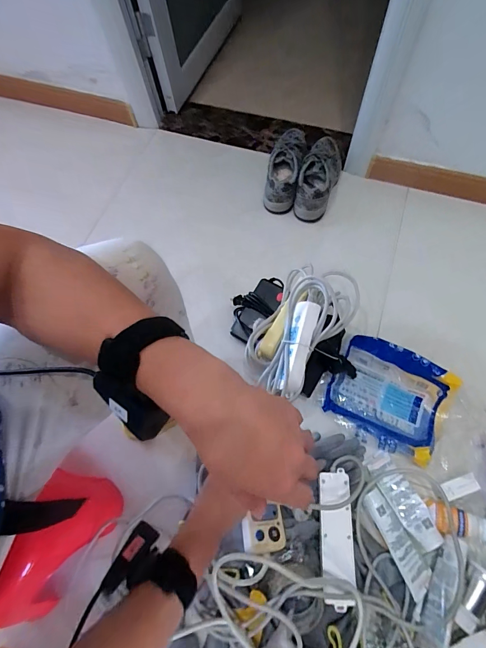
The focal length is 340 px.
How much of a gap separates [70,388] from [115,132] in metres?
1.139

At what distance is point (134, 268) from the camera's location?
335 mm

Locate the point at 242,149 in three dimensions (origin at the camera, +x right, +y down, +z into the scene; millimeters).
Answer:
(0, -570, 1068)

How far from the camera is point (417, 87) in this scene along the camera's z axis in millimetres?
724

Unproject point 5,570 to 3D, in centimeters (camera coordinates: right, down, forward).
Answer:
(-35.5, 36.8, 53.6)

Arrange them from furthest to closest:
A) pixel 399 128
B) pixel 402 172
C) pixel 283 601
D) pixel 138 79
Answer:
pixel 138 79 → pixel 402 172 → pixel 399 128 → pixel 283 601

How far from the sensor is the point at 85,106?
1150 millimetres

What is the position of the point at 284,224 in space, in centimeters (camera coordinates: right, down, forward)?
(11.9, -28.6, 94.2)

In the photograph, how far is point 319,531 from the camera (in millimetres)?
616

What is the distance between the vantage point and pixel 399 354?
0.705 metres

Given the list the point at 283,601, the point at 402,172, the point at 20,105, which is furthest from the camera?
the point at 20,105

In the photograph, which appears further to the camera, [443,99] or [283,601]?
[443,99]

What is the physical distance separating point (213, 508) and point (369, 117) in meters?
0.924

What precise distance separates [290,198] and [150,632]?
2.834 ft

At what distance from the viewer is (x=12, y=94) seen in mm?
1250

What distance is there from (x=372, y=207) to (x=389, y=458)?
66.1 cm

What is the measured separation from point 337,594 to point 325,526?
0.093 m

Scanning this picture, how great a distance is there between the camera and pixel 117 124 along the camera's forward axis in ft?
3.752

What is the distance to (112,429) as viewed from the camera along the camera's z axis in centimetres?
70.8

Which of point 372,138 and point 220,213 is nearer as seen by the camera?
point 372,138

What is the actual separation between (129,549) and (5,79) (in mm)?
1596

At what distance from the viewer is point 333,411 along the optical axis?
0.716 meters

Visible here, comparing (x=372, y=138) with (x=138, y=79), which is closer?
(x=372, y=138)
